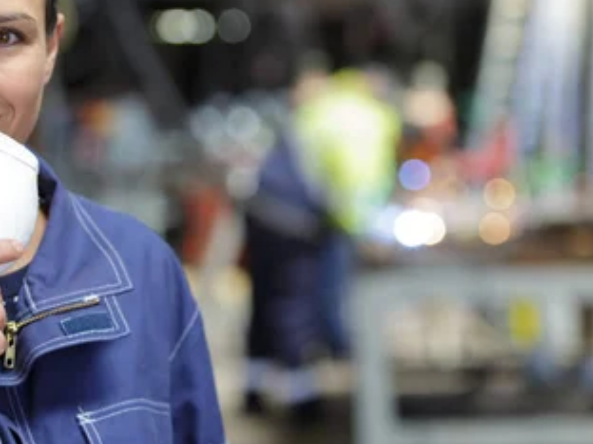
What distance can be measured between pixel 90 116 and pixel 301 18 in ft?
35.6

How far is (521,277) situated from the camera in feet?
24.8

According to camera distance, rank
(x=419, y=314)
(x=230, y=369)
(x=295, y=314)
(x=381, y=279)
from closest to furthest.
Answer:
1. (x=381, y=279)
2. (x=295, y=314)
3. (x=230, y=369)
4. (x=419, y=314)

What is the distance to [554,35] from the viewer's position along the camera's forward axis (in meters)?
12.7

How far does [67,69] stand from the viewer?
1916cm

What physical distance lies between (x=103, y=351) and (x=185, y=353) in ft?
0.60

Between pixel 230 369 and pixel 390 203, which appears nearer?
pixel 390 203

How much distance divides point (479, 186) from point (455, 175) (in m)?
0.20

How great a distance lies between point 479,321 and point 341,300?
3000 mm

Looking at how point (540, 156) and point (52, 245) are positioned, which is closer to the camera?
point (52, 245)

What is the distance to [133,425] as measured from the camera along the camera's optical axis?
1624mm

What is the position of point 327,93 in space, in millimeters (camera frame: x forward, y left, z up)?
(9282, -188, 773)

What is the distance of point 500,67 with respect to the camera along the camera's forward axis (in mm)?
13863

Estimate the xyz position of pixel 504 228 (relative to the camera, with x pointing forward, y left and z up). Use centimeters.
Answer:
(819, -110, -3)

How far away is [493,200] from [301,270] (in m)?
1.26

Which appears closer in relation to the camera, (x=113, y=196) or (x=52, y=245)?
(x=52, y=245)

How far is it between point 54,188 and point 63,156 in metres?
10.0

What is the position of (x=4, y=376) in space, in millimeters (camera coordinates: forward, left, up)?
(1522, 291, -155)

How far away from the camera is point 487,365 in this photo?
9.74 metres

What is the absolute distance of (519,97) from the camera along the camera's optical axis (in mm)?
13332

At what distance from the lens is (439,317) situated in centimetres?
1287

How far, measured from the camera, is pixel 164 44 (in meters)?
27.4

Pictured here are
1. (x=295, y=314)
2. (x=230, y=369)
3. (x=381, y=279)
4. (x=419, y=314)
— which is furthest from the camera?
(x=419, y=314)
